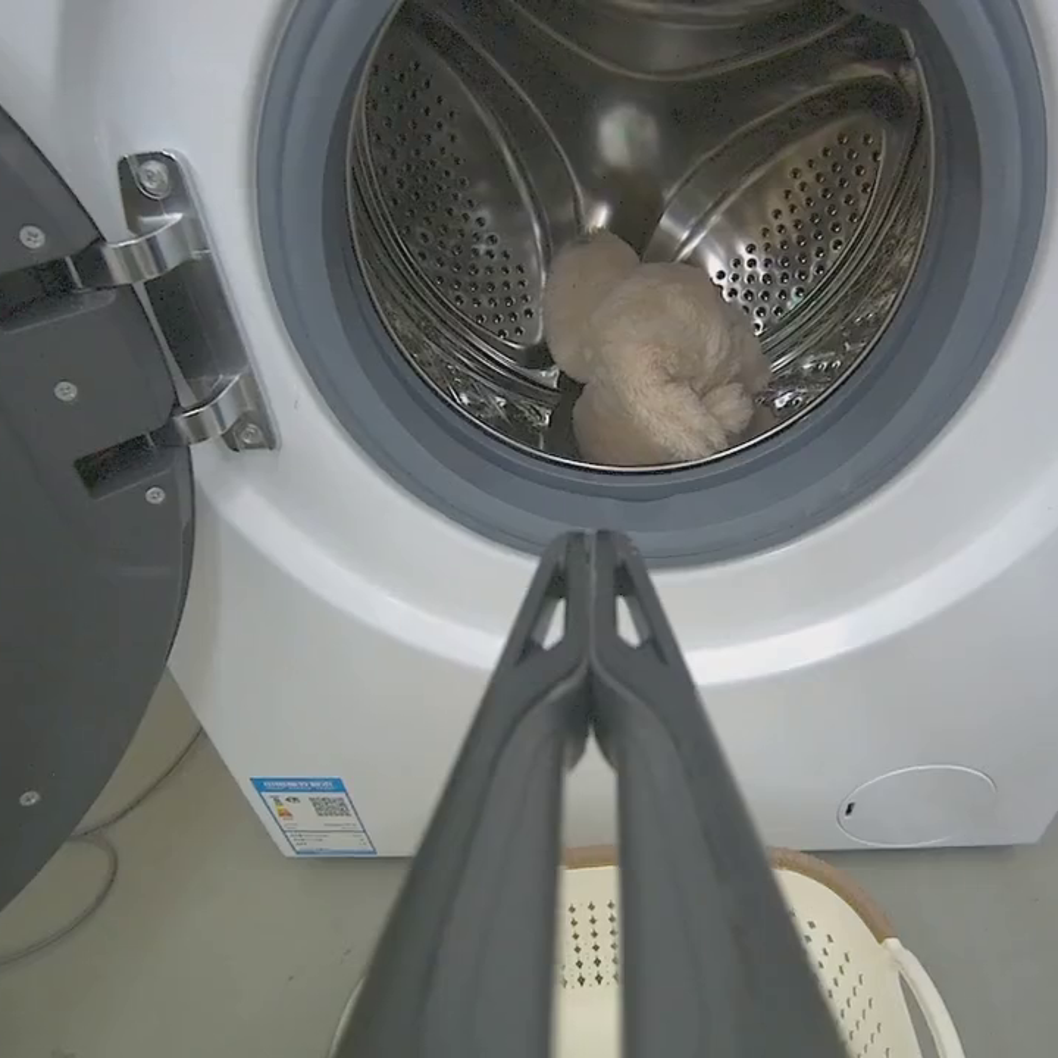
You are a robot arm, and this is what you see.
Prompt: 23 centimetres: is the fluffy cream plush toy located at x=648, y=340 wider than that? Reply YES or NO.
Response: NO.

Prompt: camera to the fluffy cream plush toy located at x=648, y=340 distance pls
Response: 46.0 centimetres.

